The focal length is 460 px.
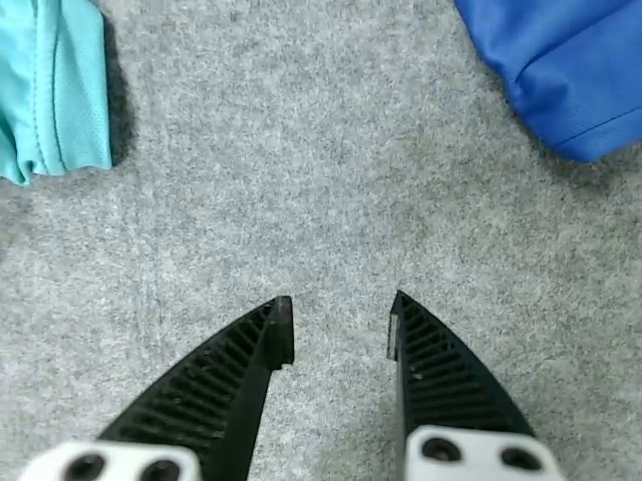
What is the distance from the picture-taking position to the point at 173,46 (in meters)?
0.195

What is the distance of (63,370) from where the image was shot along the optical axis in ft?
0.711

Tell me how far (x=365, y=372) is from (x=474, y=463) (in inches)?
5.59

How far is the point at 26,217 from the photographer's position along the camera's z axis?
0.208 meters

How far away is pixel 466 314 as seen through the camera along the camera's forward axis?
0.204 meters

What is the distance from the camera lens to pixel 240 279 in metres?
0.207

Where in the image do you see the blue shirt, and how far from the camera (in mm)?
(562, 70), 165 mm

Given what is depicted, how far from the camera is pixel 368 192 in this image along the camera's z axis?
7.85 inches

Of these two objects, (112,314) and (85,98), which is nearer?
(85,98)

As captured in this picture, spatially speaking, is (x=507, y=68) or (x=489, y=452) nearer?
(x=489, y=452)

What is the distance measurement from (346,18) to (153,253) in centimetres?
13.2

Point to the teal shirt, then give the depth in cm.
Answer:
(55,90), 18.0 cm

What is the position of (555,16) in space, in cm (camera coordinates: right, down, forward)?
(8.7, -7.8, 16.2)

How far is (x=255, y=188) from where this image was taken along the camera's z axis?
20.2cm

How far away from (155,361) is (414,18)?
0.190 meters

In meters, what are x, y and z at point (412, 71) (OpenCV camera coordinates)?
(0.043, -0.069, 0.192)

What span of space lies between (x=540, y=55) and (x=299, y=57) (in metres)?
0.093

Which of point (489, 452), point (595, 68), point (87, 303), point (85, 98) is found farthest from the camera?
point (87, 303)

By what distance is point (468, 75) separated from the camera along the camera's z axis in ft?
0.627
